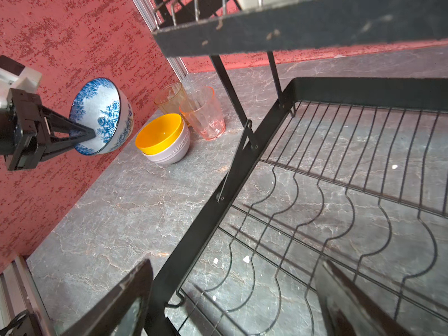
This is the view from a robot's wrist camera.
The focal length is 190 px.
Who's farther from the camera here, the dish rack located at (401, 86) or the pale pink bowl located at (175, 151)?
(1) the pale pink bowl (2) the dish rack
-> (1) the pale pink bowl
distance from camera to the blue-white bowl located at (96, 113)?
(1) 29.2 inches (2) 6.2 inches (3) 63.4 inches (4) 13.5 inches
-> (4) 13.5 inches
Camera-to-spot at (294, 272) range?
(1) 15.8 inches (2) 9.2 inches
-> (2) 9.2 inches
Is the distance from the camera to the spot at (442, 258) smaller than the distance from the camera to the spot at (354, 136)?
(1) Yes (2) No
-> (1) Yes
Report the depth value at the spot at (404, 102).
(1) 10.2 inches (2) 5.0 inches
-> (1) 10.2 inches
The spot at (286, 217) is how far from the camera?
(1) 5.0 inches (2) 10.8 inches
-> (2) 10.8 inches
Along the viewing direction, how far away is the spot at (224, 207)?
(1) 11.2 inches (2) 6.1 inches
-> (1) 11.2 inches
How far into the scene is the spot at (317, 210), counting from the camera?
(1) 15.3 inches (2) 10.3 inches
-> (2) 10.3 inches
